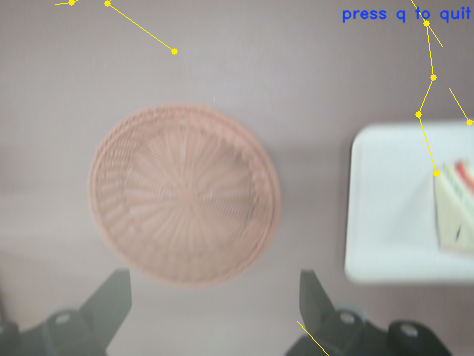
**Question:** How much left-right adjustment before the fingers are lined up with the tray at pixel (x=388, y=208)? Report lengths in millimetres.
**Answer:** right 259

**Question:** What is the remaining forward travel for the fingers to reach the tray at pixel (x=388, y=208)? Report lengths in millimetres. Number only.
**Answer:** 301

